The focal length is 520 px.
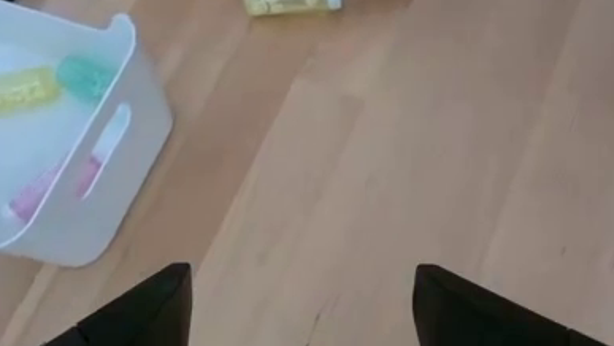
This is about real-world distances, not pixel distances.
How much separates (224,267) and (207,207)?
3.9 cm

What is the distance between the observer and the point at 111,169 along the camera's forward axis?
0.900 ft

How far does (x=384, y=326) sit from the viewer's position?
27.0 cm

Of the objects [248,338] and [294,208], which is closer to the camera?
[248,338]

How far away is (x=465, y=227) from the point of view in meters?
0.287

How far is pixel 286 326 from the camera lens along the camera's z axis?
27.5 centimetres

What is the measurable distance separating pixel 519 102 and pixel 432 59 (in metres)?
0.057

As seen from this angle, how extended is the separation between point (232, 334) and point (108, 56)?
183 mm

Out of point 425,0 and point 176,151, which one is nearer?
point 176,151

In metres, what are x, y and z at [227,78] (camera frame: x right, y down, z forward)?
(-0.053, -0.062, 0.340)

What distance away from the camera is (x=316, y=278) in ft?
0.929

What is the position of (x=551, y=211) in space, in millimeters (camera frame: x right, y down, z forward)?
(129, 21, 287)

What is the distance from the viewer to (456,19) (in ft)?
1.115

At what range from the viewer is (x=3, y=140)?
334mm

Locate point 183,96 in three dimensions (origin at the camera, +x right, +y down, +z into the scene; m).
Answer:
(-0.083, -0.051, 0.338)

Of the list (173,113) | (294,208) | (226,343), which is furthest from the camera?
(173,113)

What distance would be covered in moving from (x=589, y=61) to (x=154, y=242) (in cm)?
27.6

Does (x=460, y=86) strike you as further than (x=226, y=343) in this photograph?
Yes

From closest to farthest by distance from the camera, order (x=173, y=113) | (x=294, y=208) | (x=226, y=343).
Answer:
(x=226, y=343)
(x=294, y=208)
(x=173, y=113)

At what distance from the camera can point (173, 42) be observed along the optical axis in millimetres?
356

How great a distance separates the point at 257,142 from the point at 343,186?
0.061 metres

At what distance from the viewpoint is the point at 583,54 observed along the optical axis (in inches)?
12.66

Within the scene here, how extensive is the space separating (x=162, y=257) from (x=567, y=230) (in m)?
0.223
